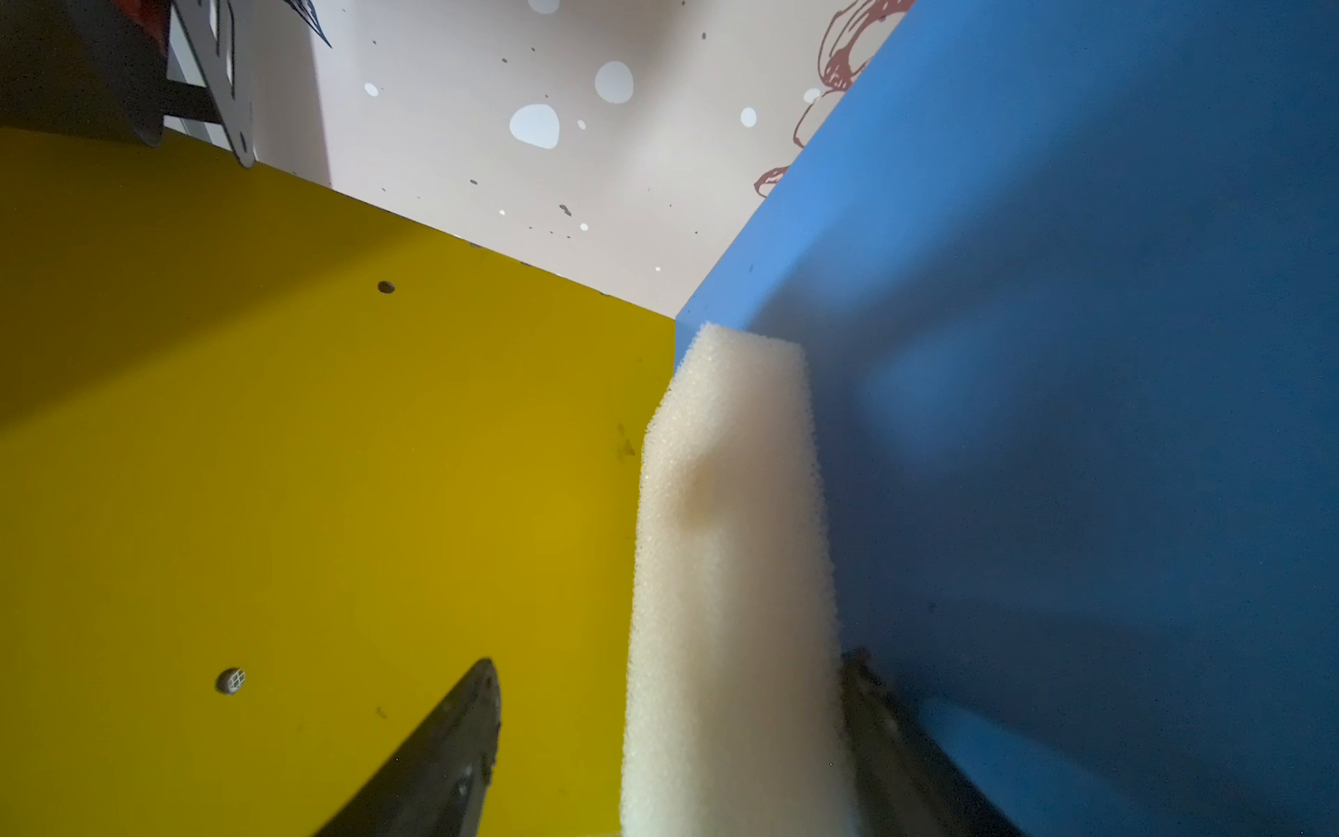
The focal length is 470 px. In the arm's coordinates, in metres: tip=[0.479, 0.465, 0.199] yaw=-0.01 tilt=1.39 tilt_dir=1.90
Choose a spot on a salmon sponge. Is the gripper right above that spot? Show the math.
Salmon sponge: at (736, 757)
Where the gripper would land: (710, 686)
Gap right in the picture ≈ 0.006 m
Gap up in the picture ≈ -0.012 m
Picture right, in the arm's axes = (cos(yaw), sin(yaw)) = (cos(-0.01), sin(-0.01)) = (1.000, -0.010)
Picture up, in the arm's axes = (-sin(yaw), cos(yaw)) = (0.010, 1.000)
Move = gap right * picture right + gap up * picture up = 0.006 * (1.000, -0.010) + (-0.012) * (0.010, 1.000) = (0.006, -0.012) m
Goal = tip + move = (0.479, 0.465) + (0.006, -0.012) = (0.485, 0.453) m
Length of the move = sqrt(0.006^2 + (-0.012)^2) = 0.013 m
Lined up (within 0.02 m)? 0.013 < 0.02, so yes
